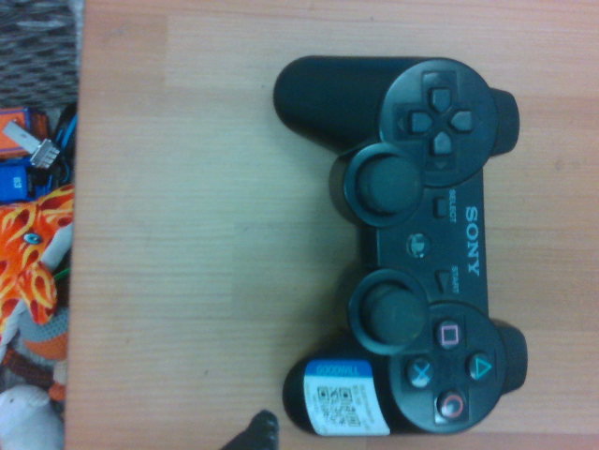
1. Quick one: depth of the gamepad at 412,262?
8.2 inches
2. Not the pixel distance, the real one: how far is the surface at 212,168 from the gamepad at 412,262?
3.7 inches
3. Need depth of the surface at 358,420 from the camera.
8.4 inches
4. Say which is nearer to the lens: the surface at 212,168 or the surface at 26,267.
the surface at 212,168
5. Farther one, the surface at 107,65 or the surface at 42,321?
the surface at 42,321
